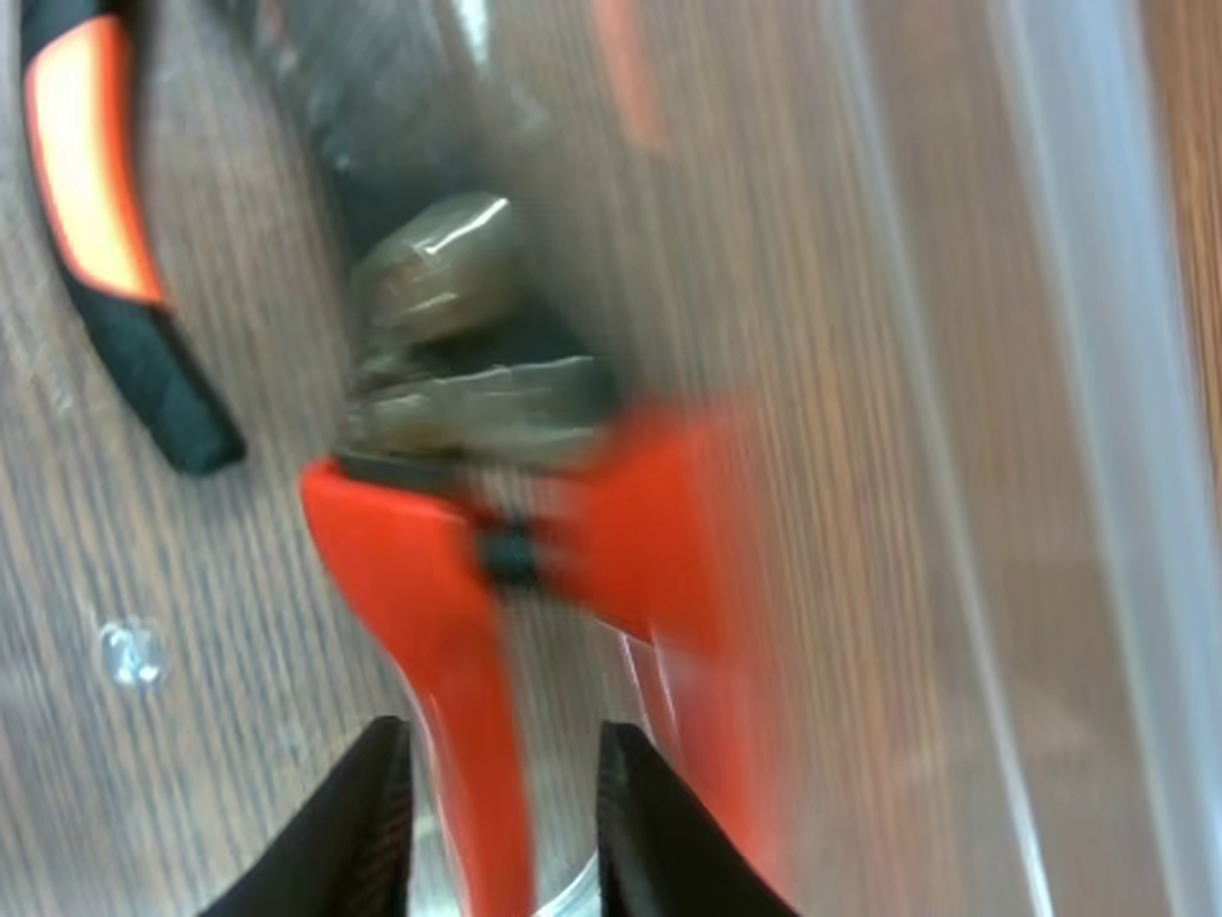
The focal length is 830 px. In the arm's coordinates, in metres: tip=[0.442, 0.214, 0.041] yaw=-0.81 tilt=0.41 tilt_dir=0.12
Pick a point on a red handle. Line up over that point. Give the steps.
Red handle: pixel (390, 533)
Where the gripper would land: (445, 653)
Error right in the picture ≈ -0.008 m
Error up in the picture ≈ 0.020 m
Picture right, in the arm's axes = (cos(yaw), sin(yaw)) = (cos(-0.81), sin(-0.81)) = (0.689, -0.724)
Picture up, in the arm's axes = (-sin(yaw), cos(yaw)) = (0.724, 0.689)
Move = error right × picture right + error up × picture up = -0.008 × (0.689, -0.724) + 0.020 × (0.724, 0.689) = (0.009, 0.020) m
Target = tip + move = (0.442, 0.214) + (0.009, 0.020) = (0.451, 0.234) m
Length of the move = √(0.009² + 0.020²) = 0.022 m
Already lined up (within 0.02 m)? 0.022 ≥ 0.02, so no
